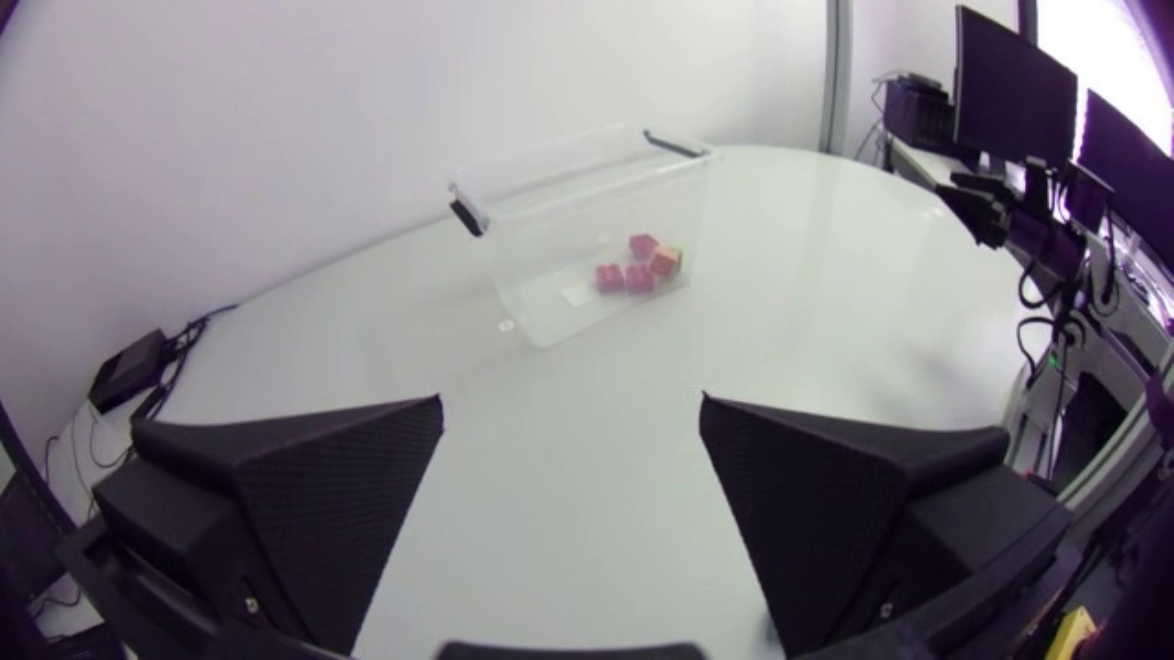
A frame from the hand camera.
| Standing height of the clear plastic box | 7 in |
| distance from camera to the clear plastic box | 16 in |
